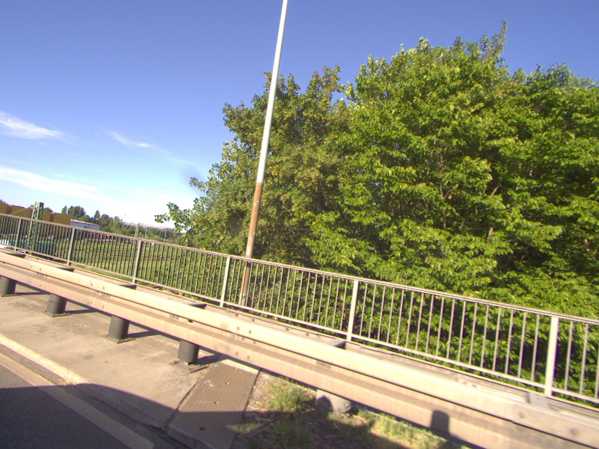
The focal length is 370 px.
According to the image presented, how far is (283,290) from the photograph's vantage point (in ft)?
24.1

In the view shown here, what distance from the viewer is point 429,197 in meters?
7.46

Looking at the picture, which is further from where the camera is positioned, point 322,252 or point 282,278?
point 282,278

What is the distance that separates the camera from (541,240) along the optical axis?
7760 millimetres

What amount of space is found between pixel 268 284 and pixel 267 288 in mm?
94

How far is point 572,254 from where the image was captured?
9012 mm

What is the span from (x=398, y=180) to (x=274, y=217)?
2581 mm

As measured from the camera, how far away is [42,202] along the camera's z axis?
76.0ft

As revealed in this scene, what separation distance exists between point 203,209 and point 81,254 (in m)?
5.05

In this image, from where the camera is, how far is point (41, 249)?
9.68m

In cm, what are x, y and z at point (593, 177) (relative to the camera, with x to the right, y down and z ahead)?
(613, -95, 803)

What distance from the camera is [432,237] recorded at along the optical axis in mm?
6664

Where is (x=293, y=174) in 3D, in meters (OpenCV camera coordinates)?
(-0.14, -1.03, 7.91)

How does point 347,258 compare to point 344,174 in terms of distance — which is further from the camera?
point 344,174

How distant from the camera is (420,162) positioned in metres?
9.01

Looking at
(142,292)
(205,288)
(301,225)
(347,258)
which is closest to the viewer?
(347,258)

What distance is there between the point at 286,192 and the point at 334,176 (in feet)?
3.70

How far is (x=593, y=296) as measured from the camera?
7.85 m

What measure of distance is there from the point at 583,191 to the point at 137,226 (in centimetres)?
7590

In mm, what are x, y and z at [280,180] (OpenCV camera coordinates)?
(-409, -932, 8095)

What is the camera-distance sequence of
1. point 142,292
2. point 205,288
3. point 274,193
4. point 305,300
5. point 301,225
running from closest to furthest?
point 305,300, point 274,193, point 205,288, point 301,225, point 142,292

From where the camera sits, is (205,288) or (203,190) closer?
(205,288)

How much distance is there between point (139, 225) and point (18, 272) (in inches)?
2944
